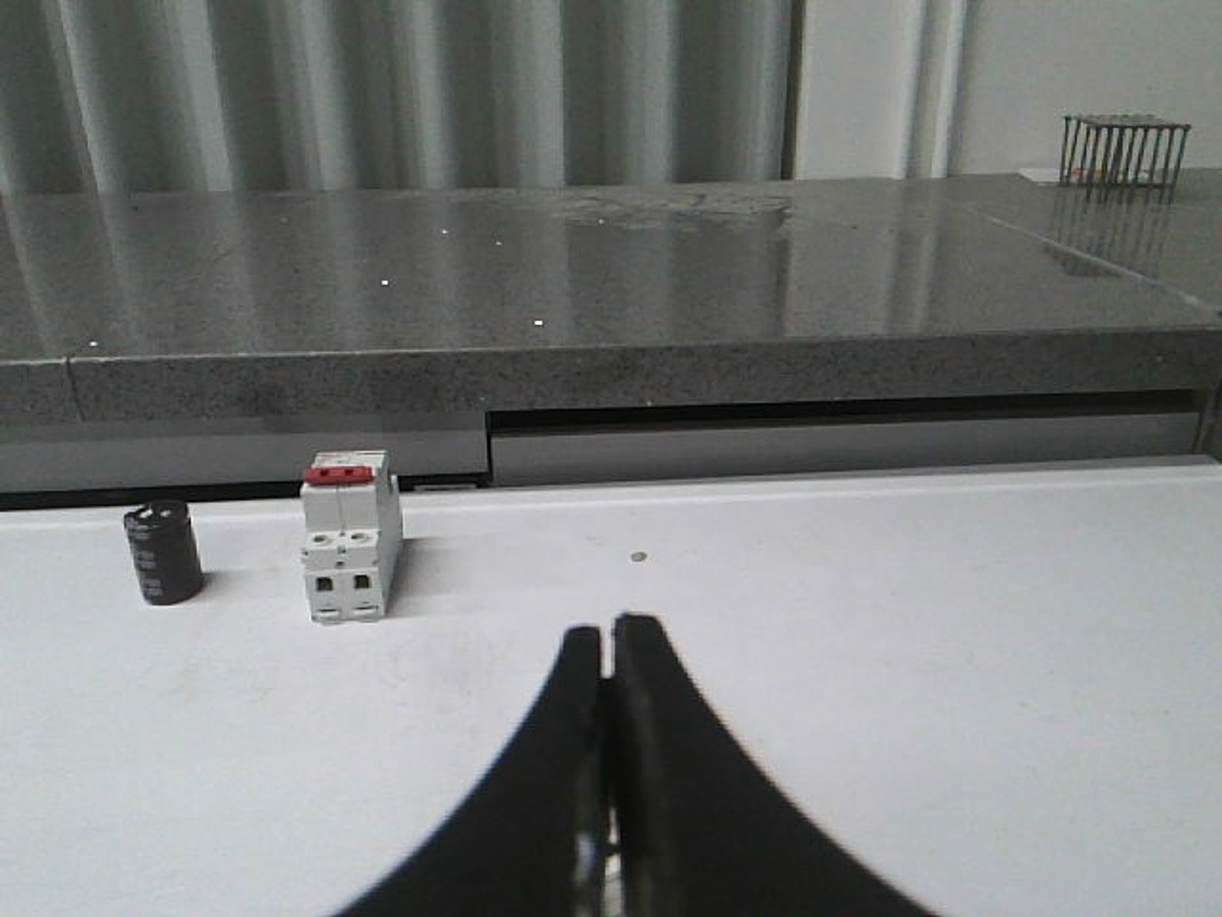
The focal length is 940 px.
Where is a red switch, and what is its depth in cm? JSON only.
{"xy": [348, 541], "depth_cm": 45.2}
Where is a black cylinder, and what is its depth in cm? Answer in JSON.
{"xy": [163, 551], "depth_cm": 47.0}
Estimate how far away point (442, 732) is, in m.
0.393
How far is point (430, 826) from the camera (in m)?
0.348
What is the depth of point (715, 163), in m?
1.086
